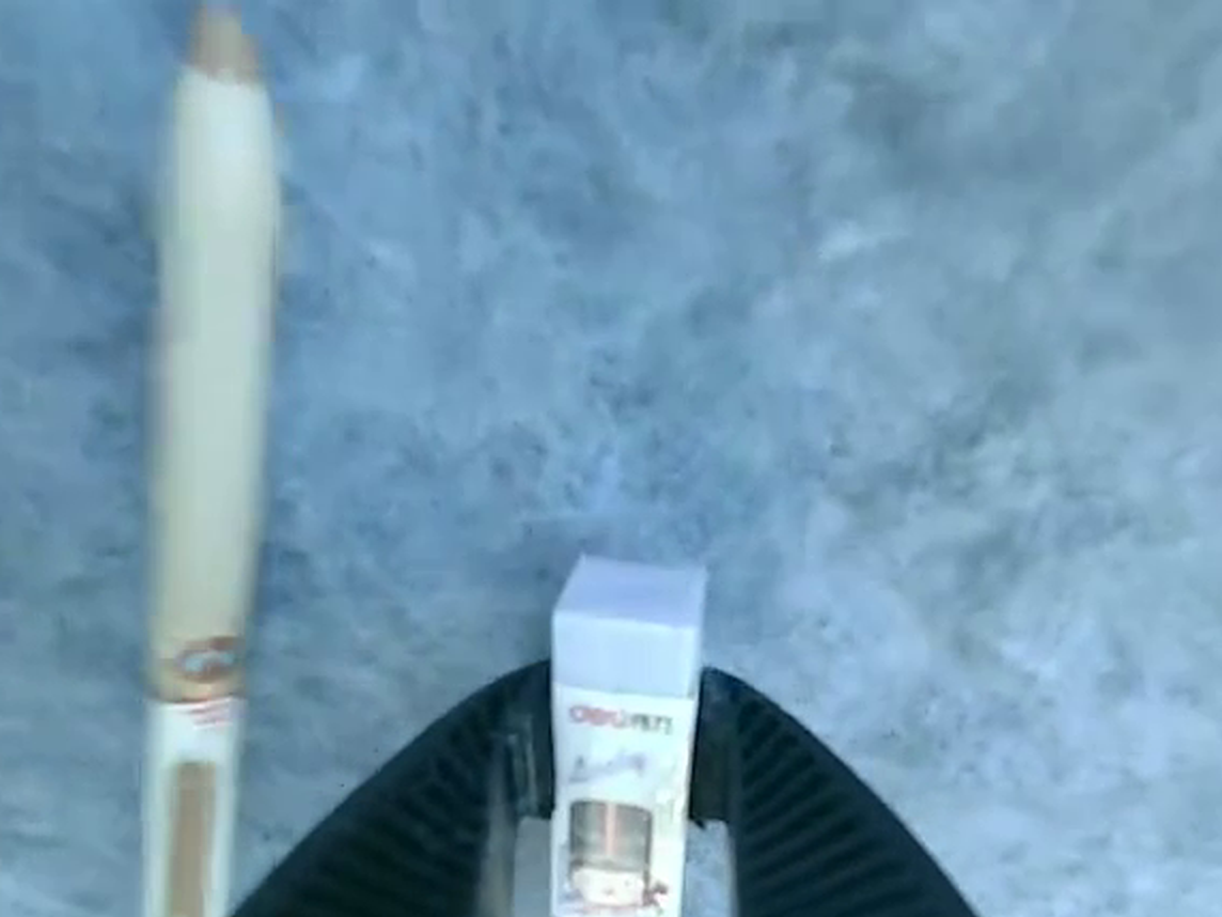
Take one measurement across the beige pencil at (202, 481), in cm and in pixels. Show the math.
Real span: about 1.3 cm
Opposite edges: (149, 480), (263, 483)
Apparent span = sqrt((263 - 149)^2 + (483 - 480)^2) = 114 px
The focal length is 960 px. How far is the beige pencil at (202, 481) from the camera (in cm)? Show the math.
Depth = focal length * real span / apparent span = 960 * 1.3 / 114 = 10.9 cm
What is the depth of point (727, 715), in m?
0.116
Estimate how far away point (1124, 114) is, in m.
0.099
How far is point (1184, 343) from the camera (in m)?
0.110
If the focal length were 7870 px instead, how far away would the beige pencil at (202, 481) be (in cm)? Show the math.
Depth = focal length * real span / apparent span = 7870 * 1.3 / 114 = 89.7 cm
